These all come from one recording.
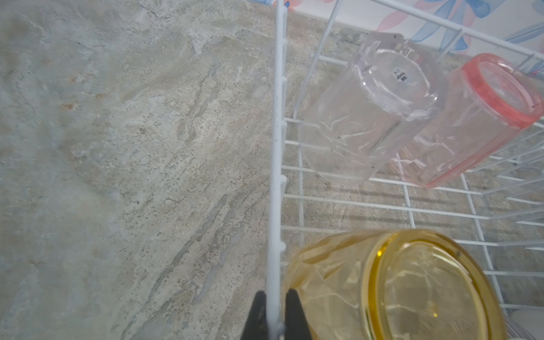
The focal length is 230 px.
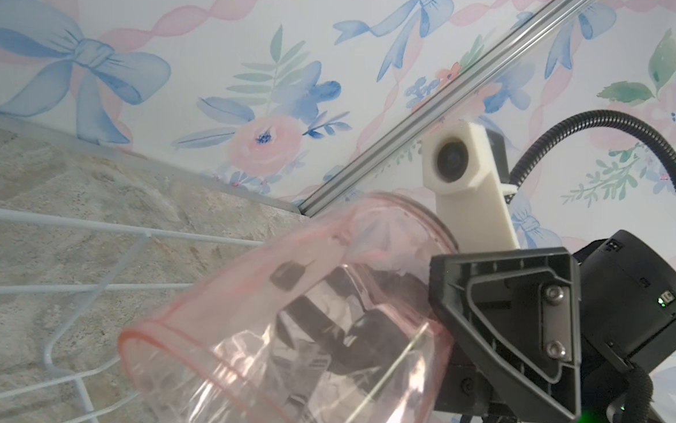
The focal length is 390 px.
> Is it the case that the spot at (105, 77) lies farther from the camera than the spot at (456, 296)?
yes
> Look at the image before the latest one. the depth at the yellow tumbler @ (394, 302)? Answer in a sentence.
As far as I can tell, the yellow tumbler @ (394, 302) is 0.091 m from the camera.
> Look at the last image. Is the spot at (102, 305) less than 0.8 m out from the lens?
yes
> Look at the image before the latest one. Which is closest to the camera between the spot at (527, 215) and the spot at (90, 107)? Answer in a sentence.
Of the spot at (527, 215) and the spot at (90, 107), the shallower in depth is the spot at (90, 107).
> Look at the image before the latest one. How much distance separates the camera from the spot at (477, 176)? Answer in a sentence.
The distance from the camera to the spot at (477, 176) is 0.295 m.
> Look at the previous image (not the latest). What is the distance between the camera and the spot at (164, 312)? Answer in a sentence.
From where the picture was taken, the spot at (164, 312) is about 0.163 m away.
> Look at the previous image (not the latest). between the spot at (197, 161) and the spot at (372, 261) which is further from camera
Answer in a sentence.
Of the two, the spot at (197, 161) and the spot at (372, 261), the farther is the spot at (197, 161).
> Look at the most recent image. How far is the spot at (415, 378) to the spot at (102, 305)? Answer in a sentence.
Taking depth into account, the spot at (415, 378) and the spot at (102, 305) are 0.318 m apart.
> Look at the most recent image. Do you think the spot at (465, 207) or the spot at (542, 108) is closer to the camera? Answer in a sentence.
Between the spot at (465, 207) and the spot at (542, 108), the lens is nearest to the spot at (465, 207).
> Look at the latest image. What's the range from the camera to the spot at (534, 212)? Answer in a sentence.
The range from the camera to the spot at (534, 212) is 0.695 m.
